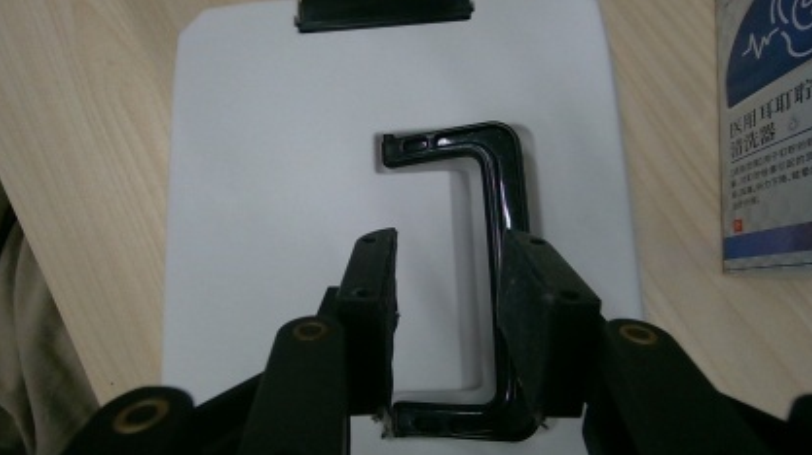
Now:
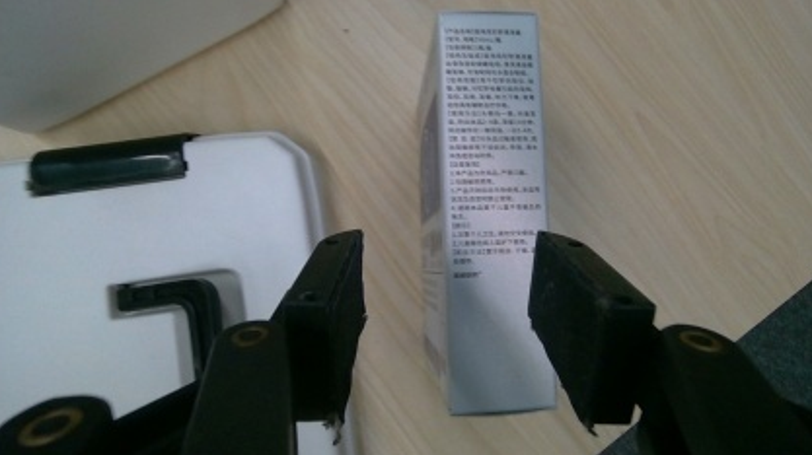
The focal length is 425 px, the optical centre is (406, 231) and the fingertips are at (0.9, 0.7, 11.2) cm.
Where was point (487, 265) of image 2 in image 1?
out of view
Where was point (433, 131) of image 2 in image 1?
out of view
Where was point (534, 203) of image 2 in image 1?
out of view
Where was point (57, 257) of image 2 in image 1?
[321, 99]
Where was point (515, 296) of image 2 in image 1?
out of view
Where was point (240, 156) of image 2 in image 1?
out of view
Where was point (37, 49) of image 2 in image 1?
out of view
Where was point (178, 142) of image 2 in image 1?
out of view
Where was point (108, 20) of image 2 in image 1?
out of view
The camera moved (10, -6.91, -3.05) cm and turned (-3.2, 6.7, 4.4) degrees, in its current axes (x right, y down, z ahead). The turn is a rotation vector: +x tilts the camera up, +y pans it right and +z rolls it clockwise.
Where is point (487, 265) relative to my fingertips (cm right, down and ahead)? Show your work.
In image 1: out of view, so can't triangulate
Depth ~ 13.8 cm
Right of the camera = (x - centre x) * depth / focal length = (487 - 406) * 13.8 / 425 = 2.6 cm
Down from the camera = (y - centre y) * depth / focal length = (265 - 231) * 13.8 / 425 = 1.1 cm
Offset = (right, down, depth) - fingertips = (2.6, 1.1, 13.8) - (0.9, 0.7, 11.2) = (1.7, 0.4, 2.6) cm
Between the fingers? no
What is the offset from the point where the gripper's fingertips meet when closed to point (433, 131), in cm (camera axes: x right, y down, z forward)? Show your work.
In image 1: out of view, so can't triangulate
Depth ~ 15.7 cm
Right of the camera = (x - centre x) * depth / focal length = (433 - 406) * 15.7 / 425 = 1.0 cm
Down from the camera = (y - centre y) * depth / focal length = (131 - 231) * 15.7 / 425 = -3.7 cm
Offset = (right, down, depth) - fingertips = (1.0, -3.7, 15.7) - (0.9, 0.7, 11.2) = (0.1, -4.4, 4.5) cm
Between the fingers? no
